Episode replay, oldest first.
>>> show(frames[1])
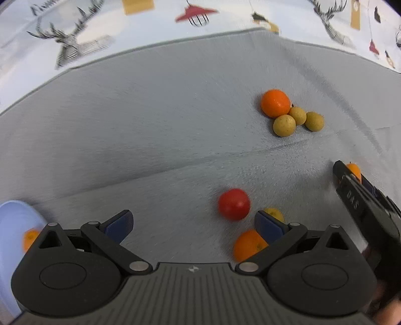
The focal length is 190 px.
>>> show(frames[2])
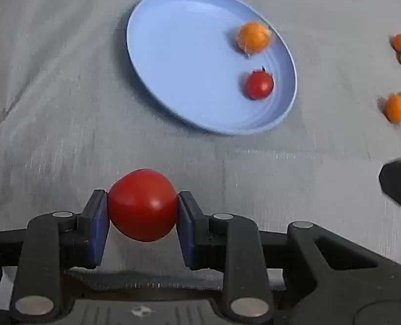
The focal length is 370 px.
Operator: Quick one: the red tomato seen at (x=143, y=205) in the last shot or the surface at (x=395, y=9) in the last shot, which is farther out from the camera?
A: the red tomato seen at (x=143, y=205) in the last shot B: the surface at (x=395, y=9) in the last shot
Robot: B
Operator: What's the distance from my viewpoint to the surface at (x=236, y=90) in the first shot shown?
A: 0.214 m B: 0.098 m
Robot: A
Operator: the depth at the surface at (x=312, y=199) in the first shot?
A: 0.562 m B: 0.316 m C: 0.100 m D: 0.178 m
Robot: D
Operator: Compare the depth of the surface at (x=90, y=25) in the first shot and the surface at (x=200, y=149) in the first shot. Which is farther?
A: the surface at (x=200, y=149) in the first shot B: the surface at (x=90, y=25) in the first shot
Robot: B
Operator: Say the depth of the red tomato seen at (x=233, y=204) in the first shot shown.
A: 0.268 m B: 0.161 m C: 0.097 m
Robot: B
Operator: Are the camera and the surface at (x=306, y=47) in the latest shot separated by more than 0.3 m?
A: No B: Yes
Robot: B
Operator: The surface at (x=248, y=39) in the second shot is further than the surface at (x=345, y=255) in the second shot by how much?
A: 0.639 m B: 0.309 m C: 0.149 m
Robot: B
